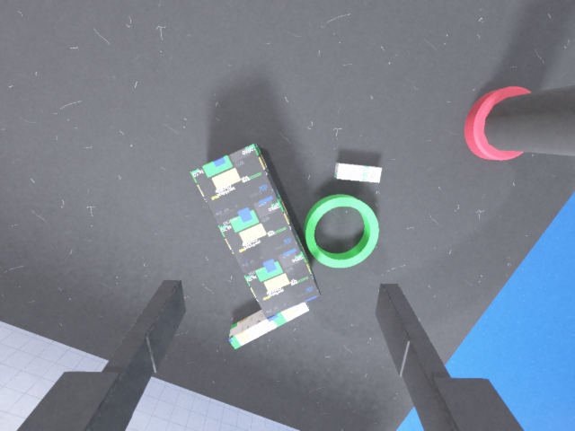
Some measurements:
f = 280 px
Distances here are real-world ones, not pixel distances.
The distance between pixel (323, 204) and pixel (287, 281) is 4 inches.
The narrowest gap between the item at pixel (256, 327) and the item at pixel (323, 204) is 2 inches.
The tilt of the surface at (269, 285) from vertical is 90°.
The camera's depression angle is 76°.
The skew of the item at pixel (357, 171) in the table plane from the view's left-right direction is 6°.
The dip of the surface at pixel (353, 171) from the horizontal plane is 0°.
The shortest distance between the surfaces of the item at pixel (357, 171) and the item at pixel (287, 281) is 3 inches.
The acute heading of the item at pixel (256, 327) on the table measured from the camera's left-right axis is 29°.
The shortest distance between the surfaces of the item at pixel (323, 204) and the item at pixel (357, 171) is 1 inch.
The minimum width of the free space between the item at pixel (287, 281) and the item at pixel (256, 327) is 1 inch.
